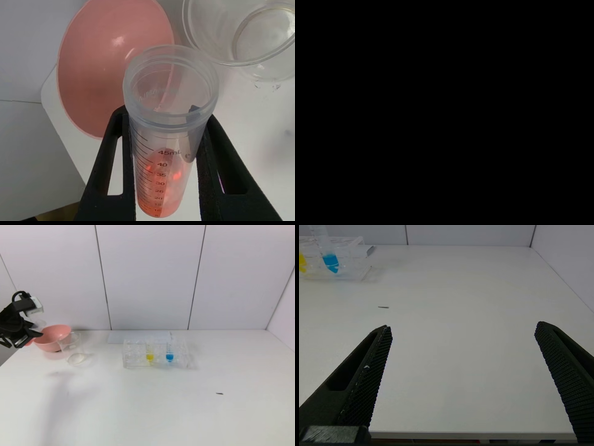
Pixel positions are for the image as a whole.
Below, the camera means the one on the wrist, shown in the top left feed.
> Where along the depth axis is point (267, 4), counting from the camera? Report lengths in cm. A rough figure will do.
approx. 25 cm
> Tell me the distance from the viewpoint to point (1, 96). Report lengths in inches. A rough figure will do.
approx. 15 in
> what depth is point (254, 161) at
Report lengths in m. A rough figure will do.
approx. 0.26 m
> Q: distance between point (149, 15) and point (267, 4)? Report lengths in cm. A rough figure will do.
approx. 11 cm
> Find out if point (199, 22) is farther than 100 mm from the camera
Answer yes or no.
yes
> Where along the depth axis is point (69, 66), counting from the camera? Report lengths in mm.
approx. 307 mm
